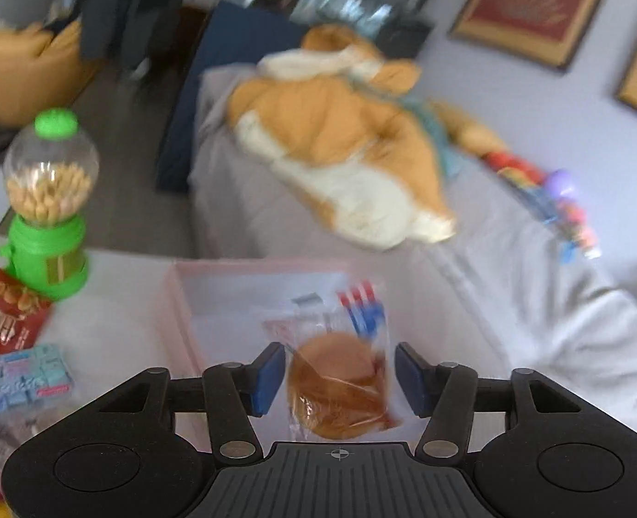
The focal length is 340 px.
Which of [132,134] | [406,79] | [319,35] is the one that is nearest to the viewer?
[406,79]

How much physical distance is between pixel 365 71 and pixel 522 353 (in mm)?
964

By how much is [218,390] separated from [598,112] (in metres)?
1.279

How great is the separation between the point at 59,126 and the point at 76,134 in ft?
0.055

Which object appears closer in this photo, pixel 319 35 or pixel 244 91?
pixel 244 91

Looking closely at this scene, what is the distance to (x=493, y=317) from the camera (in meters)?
0.768

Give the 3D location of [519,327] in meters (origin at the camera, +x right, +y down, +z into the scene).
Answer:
(0.506, 0.171, 0.753)

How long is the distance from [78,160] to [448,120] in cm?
110.3

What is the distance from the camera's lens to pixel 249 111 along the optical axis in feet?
2.886

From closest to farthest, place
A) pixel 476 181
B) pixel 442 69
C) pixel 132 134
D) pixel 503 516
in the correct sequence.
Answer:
pixel 503 516, pixel 476 181, pixel 442 69, pixel 132 134

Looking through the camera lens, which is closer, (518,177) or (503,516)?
(503,516)

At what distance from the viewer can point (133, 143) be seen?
1716mm

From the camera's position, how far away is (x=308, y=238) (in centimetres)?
69.4

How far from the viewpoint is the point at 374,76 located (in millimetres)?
1018

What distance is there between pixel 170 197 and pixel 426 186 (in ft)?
3.716

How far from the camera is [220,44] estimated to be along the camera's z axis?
44.48 inches

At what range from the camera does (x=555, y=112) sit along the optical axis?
3.010 ft

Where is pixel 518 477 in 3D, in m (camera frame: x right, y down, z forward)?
(0.035, 0.040, 0.045)

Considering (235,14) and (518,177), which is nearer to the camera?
(518,177)

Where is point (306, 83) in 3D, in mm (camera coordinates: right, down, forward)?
(-40, -497, 887)

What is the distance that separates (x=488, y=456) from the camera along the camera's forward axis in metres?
0.053

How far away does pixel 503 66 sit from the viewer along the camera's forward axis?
1.100 m

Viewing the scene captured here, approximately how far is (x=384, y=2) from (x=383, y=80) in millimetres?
789
